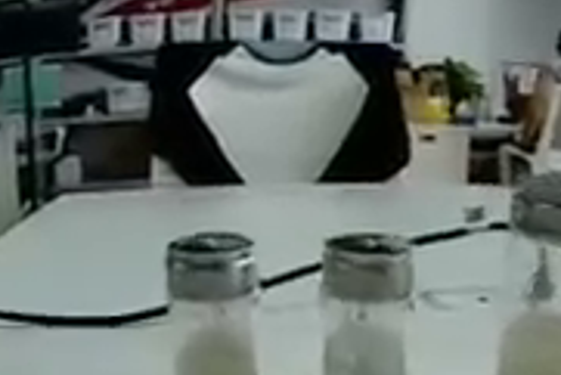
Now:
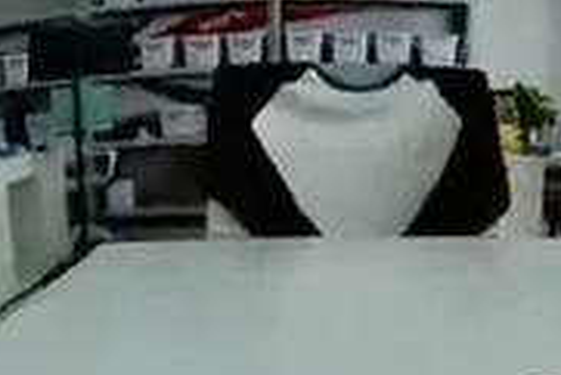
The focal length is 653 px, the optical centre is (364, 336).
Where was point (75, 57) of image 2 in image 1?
[26, 36]
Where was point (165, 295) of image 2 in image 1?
[118, 225]
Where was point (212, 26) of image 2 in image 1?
[157, 5]
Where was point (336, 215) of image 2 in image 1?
[259, 167]
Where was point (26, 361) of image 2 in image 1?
[13, 265]
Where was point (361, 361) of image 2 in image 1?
[262, 256]
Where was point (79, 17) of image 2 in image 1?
out of view
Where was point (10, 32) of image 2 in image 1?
out of view
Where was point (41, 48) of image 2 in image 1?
out of view
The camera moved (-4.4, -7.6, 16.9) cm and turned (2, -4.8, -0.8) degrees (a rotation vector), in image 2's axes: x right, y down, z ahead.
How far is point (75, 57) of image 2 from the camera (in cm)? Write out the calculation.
In image 1: (26, 36)
Lens distortion: too large to triangulate
Depth by eye ≈ 303.7 cm
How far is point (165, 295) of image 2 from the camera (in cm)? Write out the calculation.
In image 1: (118, 225)
Lens distortion: too large to triangulate
Depth by eye ≈ 64.3 cm
